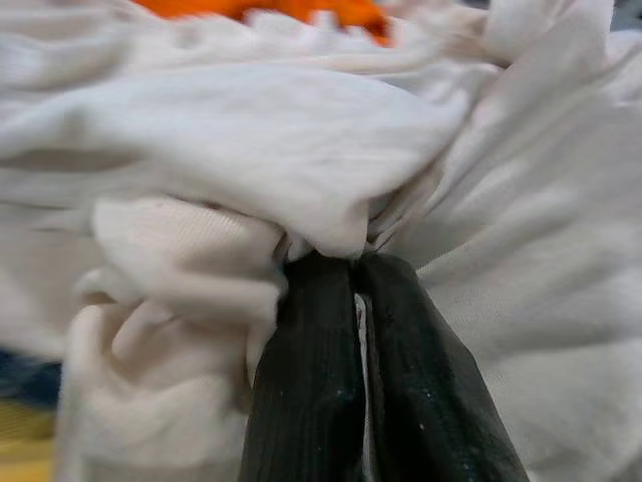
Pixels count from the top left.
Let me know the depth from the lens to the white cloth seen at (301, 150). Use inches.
3.0 in
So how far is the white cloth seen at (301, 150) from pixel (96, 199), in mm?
40 mm
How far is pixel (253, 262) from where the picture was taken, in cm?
7.2 cm
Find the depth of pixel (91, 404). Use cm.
6.8 cm
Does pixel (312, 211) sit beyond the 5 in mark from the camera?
no
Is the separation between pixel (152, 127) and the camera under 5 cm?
no
